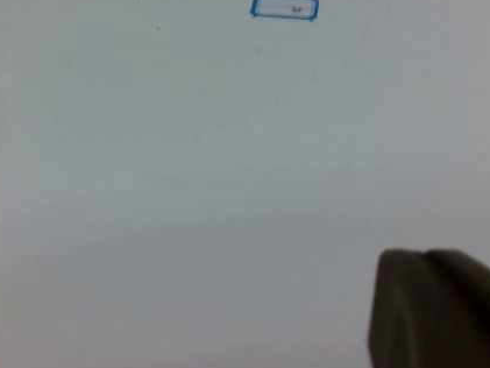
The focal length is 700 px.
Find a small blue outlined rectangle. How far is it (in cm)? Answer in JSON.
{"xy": [282, 6], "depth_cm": 41.2}
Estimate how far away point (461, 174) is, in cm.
31.3
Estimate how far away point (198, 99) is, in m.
0.36
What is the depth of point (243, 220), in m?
0.30
